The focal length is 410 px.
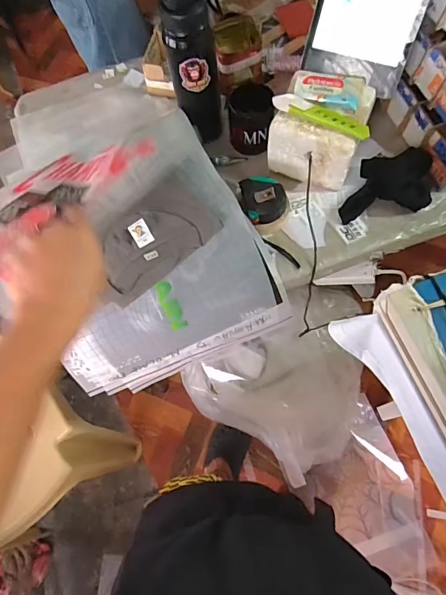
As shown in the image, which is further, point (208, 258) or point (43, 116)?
point (43, 116)

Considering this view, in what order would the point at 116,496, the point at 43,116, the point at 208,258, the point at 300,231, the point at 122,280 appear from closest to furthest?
1. the point at 122,280
2. the point at 208,258
3. the point at 300,231
4. the point at 43,116
5. the point at 116,496

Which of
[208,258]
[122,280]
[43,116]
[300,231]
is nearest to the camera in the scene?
[122,280]

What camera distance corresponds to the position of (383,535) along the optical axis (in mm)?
1145

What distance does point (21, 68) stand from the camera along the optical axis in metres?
2.100

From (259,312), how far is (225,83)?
47.1 centimetres

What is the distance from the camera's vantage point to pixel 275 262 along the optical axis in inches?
26.94

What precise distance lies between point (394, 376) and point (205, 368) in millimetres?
546

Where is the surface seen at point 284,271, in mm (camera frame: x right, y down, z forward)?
(102, -43, 683)

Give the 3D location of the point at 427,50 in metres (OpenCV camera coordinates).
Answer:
(0.322, -0.389, 0.646)

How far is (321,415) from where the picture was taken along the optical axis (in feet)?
3.280

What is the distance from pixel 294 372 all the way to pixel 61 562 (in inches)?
34.95

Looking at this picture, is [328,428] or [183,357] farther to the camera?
[328,428]

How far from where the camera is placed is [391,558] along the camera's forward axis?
113.6 cm

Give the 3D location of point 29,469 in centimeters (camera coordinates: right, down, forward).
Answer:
(-40.7, 36.2, 86.0)

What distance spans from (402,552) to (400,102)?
3.757 feet

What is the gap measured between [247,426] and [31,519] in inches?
19.89

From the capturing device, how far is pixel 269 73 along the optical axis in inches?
32.35

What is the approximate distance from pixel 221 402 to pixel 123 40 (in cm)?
104.7

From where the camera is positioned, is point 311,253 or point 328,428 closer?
point 311,253

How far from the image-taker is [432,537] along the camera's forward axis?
1.137 m

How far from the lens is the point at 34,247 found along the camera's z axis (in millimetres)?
368

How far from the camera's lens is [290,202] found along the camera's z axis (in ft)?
2.397
